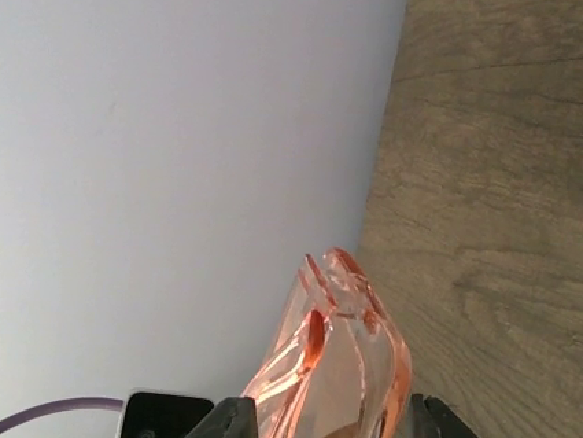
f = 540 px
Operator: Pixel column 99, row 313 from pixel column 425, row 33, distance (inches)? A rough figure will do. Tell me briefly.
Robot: Pixel column 425, row 33 lies at a distance from pixel column 99, row 313 of about 19 inches.
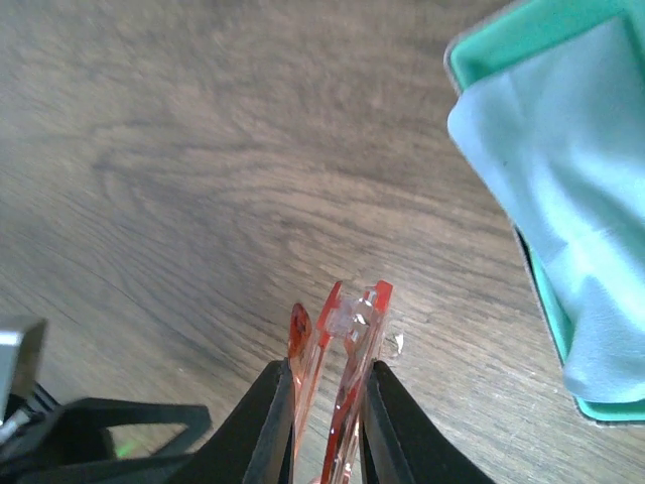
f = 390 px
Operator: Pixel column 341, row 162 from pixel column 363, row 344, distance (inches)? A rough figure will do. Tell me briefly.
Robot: Pixel column 363, row 344 lies at a distance from pixel column 341, row 162 of about 5 inches.
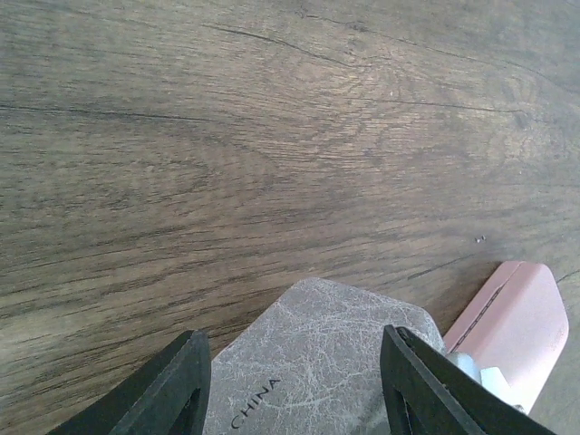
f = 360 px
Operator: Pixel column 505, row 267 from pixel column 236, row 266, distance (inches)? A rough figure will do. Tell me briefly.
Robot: Pixel column 236, row 266 lies at a distance from pixel column 505, row 267 of about 8 inches.
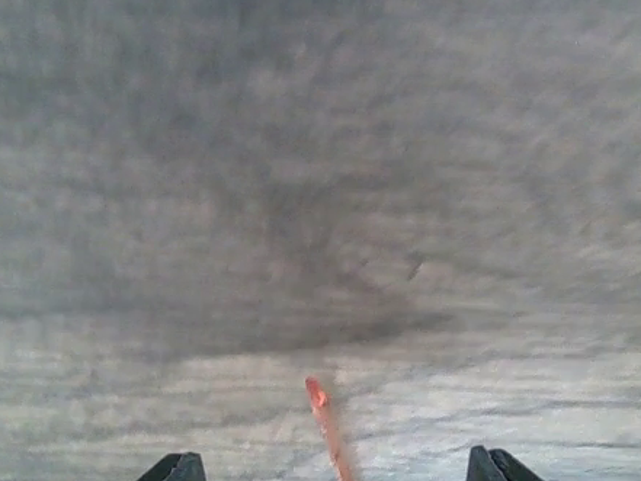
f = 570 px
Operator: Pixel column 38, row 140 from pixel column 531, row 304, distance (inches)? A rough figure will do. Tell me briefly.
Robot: Pixel column 531, row 304 lies at a distance from pixel column 38, row 140 of about 5 inches.
